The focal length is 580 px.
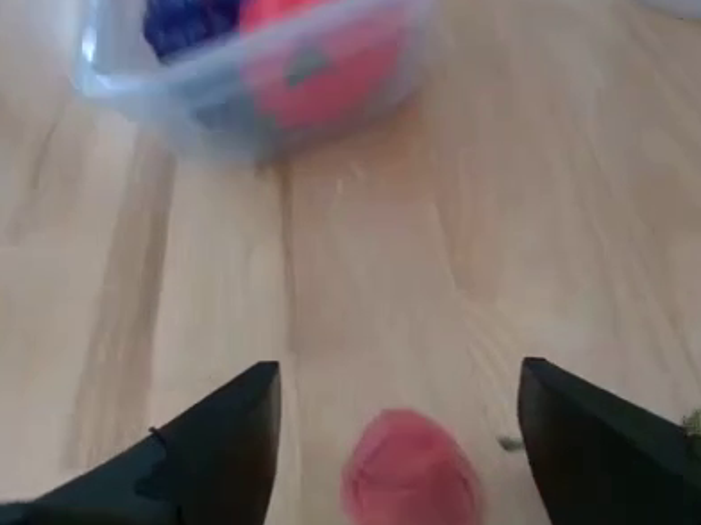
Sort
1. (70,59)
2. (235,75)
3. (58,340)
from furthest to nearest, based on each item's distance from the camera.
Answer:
(70,59)
(58,340)
(235,75)

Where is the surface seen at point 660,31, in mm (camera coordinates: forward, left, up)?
(190, -100, 75)

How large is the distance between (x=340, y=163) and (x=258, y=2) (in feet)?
0.185

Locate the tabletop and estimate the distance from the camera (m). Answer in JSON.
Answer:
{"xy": [624, 193], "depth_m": 0.158}

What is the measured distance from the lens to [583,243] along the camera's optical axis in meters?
0.153

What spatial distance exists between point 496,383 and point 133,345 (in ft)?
0.366

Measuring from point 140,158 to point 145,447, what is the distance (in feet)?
0.628

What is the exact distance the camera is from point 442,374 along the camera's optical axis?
14.4 centimetres

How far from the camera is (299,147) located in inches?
8.32

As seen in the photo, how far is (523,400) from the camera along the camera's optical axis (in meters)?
0.104

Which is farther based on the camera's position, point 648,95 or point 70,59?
point 70,59

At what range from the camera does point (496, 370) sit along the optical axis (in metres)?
0.140

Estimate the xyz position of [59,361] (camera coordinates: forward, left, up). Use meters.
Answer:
(0.186, 0.095, -0.032)

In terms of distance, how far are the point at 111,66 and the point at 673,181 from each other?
0.177 m

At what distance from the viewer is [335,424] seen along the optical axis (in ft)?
0.475

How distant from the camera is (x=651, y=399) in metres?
0.126

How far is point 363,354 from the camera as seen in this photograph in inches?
6.06
